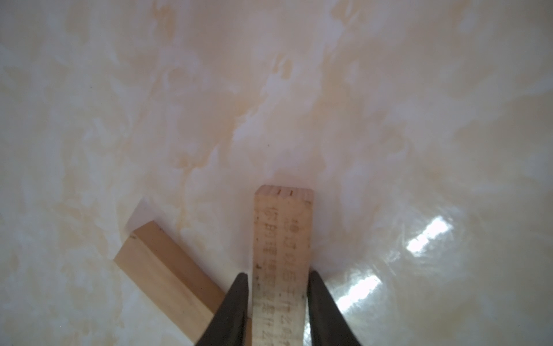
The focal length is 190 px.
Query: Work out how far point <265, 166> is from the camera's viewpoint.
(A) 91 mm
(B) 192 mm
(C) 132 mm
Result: (A)
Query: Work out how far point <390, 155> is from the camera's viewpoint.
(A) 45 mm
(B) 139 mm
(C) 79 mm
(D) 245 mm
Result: (C)
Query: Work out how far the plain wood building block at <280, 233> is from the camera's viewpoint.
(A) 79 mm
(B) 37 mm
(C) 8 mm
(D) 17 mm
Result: (A)
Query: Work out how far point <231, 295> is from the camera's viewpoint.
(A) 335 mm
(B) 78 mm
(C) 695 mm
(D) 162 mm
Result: (B)
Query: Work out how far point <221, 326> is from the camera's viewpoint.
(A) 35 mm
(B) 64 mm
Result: (B)
